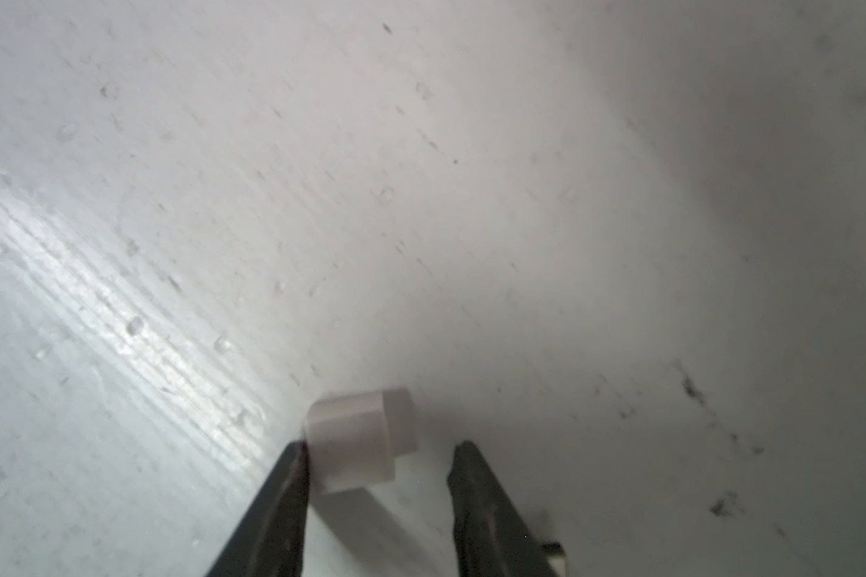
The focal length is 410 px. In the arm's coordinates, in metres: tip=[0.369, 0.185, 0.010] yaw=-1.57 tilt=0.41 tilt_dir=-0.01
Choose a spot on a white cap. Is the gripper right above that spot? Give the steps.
White cap: at (356, 442)
Going straight down, the gripper lands at: (383, 465)
Error right in the picture ≈ -0.006 m
Error up in the picture ≈ 0.007 m
Picture right, in the arm's axes = (cos(yaw), sin(yaw)) = (cos(-1.57), sin(-1.57)) = (0.001, -1.000)
Picture up, in the arm's axes = (-sin(yaw), cos(yaw)) = (1.000, 0.001)
Move = error right × picture right + error up × picture up = -0.006 × (0.001, -1.000) + 0.007 × (1.000, 0.001) = (0.007, 0.006) m
Target = tip + move = (0.369, 0.185) + (0.007, 0.006) = (0.376, 0.191) m
Distance to move = √(0.007² + 0.006²) = 0.009 m
Lined up (within 0.02 m)? 0.009 < 0.02, so yes
